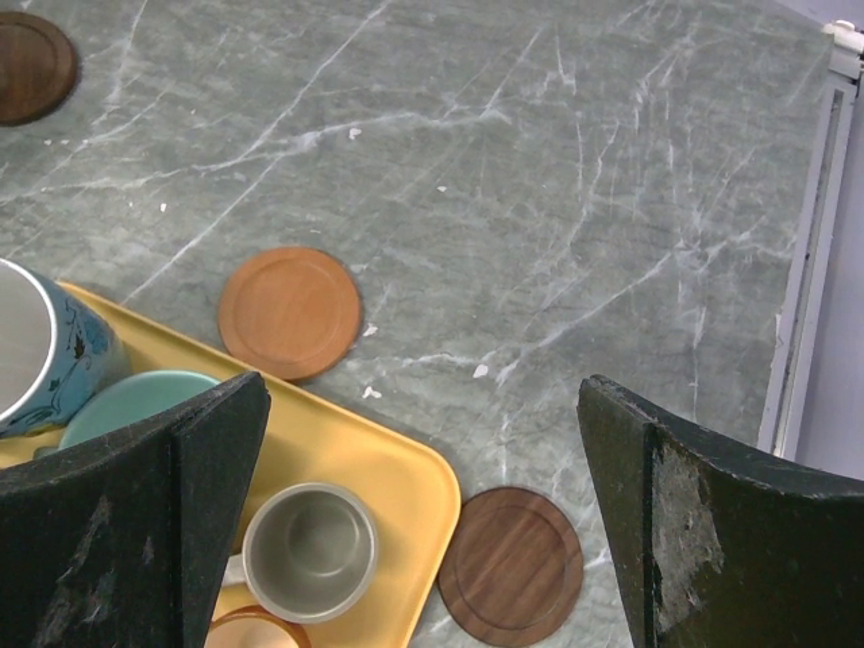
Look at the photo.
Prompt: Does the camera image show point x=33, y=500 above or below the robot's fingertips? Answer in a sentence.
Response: Point x=33, y=500 appears below the robot's fingertips in the camera image.

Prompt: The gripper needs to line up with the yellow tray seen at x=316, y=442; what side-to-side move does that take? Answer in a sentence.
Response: For the fingers to line up with the yellow tray seen at x=316, y=442, the hand should shift 7.5 cm left.

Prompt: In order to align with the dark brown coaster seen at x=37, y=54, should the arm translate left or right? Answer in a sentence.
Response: To center on the dark brown coaster seen at x=37, y=54, the arm must translate left.

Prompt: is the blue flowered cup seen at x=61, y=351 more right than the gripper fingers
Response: no

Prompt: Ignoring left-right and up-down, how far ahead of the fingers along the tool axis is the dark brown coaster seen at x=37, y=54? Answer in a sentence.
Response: The axial distance from the jaws to the dark brown coaster seen at x=37, y=54 is 29.6 cm.

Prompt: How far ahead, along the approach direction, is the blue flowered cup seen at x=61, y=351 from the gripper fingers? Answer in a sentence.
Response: The blue flowered cup seen at x=61, y=351 lies ahead of the gripper tips, along the gripper axis, by 5.3 cm.

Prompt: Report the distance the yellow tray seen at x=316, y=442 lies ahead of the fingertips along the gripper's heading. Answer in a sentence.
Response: The approach depth from the fingertips to the yellow tray seen at x=316, y=442 is about 6.8 cm.

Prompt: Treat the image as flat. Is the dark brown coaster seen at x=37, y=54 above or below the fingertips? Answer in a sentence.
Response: The dark brown coaster seen at x=37, y=54 appears above the fingertips in the image.

